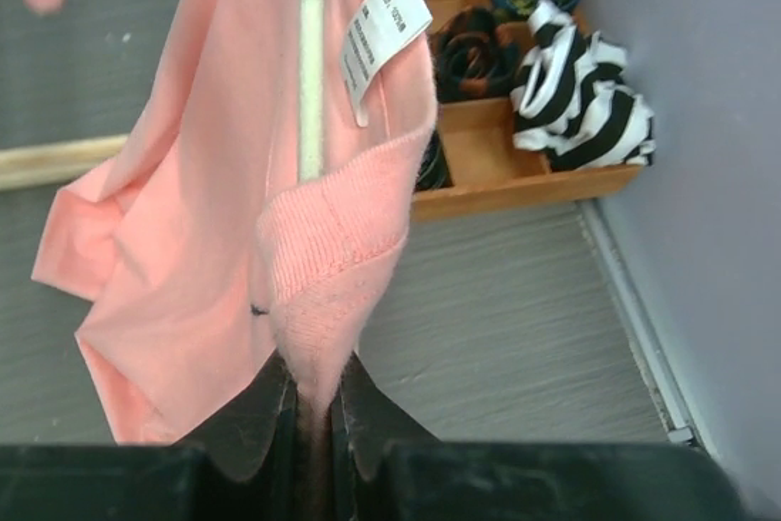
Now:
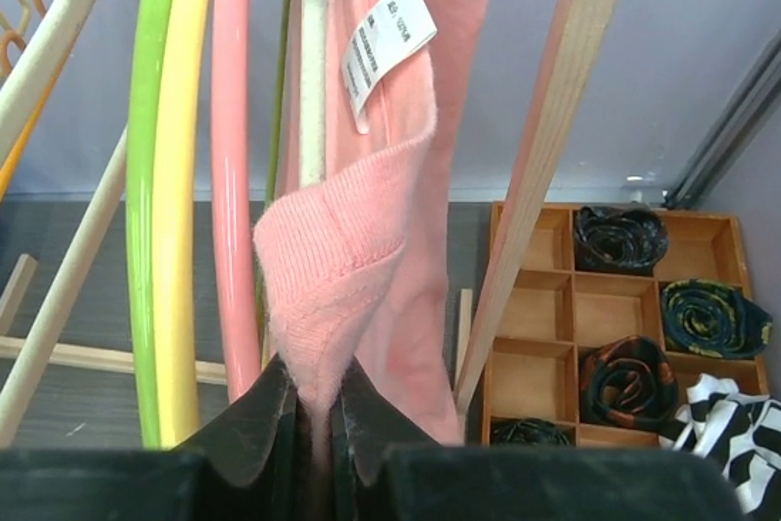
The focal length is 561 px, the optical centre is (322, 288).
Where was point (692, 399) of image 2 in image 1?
[534, 28]
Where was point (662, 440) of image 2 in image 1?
[514, 95]
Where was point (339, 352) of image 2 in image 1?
moved
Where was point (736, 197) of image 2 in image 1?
out of view
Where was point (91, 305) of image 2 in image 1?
out of view
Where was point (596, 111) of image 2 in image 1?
out of view
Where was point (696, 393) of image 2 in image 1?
[537, 20]
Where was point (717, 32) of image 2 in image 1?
out of view
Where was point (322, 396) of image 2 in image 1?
moved
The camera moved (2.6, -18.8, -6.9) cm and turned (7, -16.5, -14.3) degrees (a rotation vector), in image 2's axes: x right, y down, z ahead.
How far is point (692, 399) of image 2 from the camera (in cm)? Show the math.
Match in image 1: (534, 28)
Lens distortion: small
With the camera's turn undone = (534, 28) rotated by (-7, 16.5, 14.3) degrees = (792, 156)
Disparity in y = 156 - 399 = -243 px
Pixels from centre = 156 - 288 = -132 px
Depth = (focal length · move down - pixels from centre · move ahead) / disparity = (561 · (-18.8) - (-132) · (-6.9)) / (-243) = (-10546.8 - 910.8) / (-243) = -11457.6 / (-243) = 47.2 cm
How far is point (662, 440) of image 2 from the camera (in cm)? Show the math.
Match in image 1: (514, 95)
Lens distortion: small
With the camera's turn undone = (514, 95) rotated by (-7, 16.5, 14.3) degrees = (751, 225)
Disparity in y = 225 - 440 = -215 px
Pixels from centre = 225 - 288 = -63 px
Depth = (focal length · move down - pixels from centre · move ahead) / disparity = (561 · (-18.8) - (-63) · (-6.9)) / (-215) = (-10546.8 - 434.7) / (-215) = -10981.5 / (-215) = 51.1 cm
